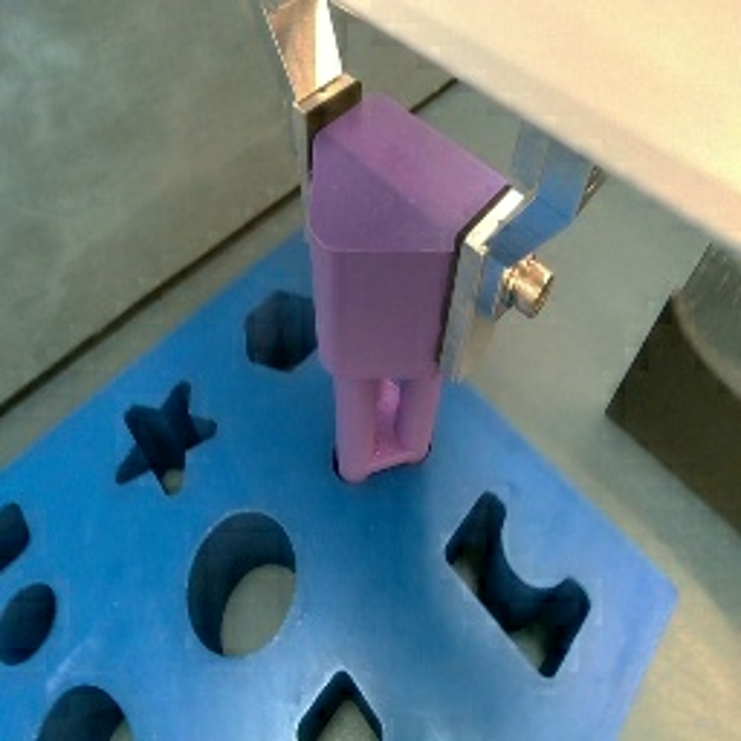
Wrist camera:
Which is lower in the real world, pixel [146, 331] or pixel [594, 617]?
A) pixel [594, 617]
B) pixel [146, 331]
B) pixel [146, 331]
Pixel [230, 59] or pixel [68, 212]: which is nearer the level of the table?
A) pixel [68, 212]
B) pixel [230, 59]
A) pixel [68, 212]
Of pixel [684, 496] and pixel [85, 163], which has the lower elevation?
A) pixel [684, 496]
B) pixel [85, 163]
A) pixel [684, 496]
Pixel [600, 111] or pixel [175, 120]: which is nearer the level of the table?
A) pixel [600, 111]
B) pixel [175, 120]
B) pixel [175, 120]
